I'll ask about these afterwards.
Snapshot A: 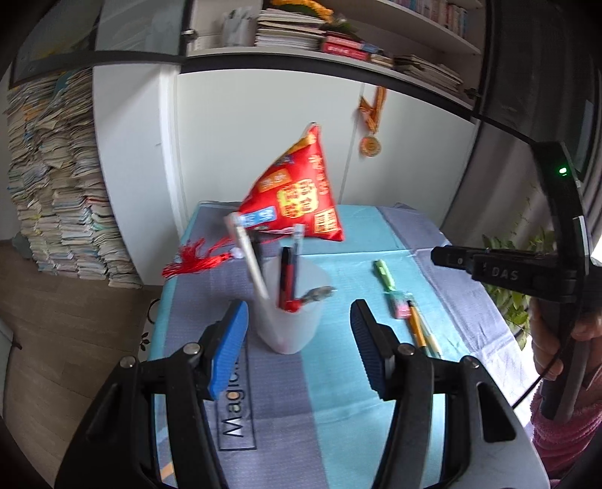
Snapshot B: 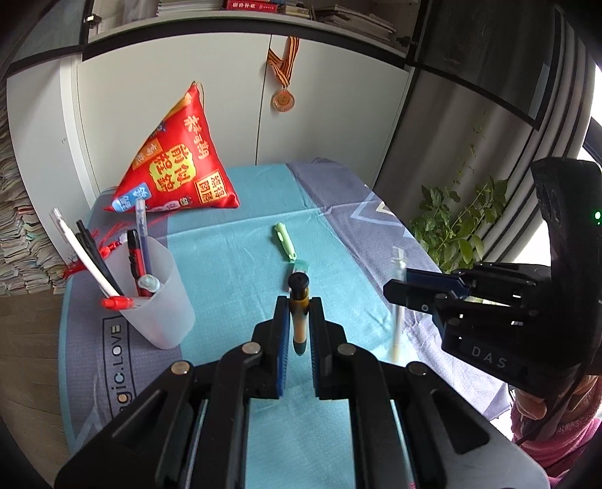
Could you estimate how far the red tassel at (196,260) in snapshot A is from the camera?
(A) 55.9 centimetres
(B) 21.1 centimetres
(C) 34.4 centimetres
(C) 34.4 centimetres
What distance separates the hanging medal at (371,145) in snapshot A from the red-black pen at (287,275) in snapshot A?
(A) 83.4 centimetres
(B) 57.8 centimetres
(B) 57.8 centimetres
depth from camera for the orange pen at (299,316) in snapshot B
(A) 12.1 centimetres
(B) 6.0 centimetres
(A) 12.1 centimetres
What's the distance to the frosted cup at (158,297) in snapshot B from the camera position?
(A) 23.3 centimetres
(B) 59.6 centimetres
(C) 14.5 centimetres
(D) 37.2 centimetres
(C) 14.5 centimetres
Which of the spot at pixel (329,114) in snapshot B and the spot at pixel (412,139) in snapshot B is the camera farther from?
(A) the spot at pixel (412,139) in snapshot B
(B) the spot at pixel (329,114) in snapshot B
(A) the spot at pixel (412,139) in snapshot B
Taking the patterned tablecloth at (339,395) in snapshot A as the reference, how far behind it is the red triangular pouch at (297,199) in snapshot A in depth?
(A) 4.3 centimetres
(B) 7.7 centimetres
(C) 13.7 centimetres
(C) 13.7 centimetres
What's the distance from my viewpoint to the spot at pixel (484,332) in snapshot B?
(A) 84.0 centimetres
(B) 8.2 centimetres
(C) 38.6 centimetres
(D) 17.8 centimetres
(B) 8.2 centimetres
